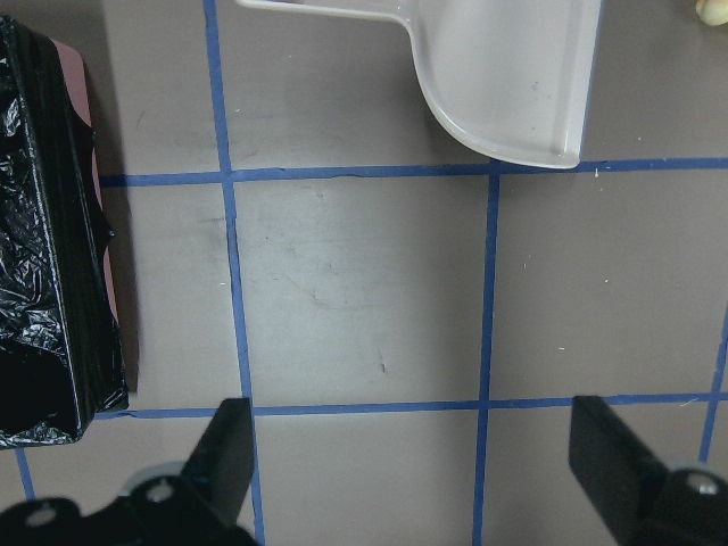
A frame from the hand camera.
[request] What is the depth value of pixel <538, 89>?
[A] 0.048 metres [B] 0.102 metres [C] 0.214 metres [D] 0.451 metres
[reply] D
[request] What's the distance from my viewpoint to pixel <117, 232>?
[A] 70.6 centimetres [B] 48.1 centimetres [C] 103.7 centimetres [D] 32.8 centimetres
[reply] B
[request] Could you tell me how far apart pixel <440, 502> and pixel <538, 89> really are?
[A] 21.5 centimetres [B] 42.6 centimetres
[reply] B
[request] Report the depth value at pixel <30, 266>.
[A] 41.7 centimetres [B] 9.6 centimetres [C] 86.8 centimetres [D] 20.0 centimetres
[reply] A
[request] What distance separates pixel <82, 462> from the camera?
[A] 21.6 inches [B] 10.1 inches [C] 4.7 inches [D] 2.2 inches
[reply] A
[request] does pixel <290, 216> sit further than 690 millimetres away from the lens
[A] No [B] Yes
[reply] A
